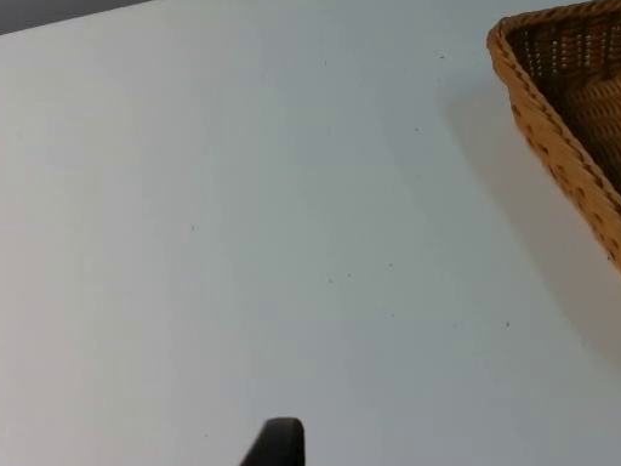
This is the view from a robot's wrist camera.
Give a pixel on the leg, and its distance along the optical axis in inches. No leg in view, so I can't say.
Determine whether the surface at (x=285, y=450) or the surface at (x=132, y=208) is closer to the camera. the surface at (x=285, y=450)
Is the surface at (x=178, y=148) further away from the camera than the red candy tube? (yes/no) I don't see a red candy tube.
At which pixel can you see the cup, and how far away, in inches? I can't tell, because I don't see any cup.
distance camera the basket about 19.0in
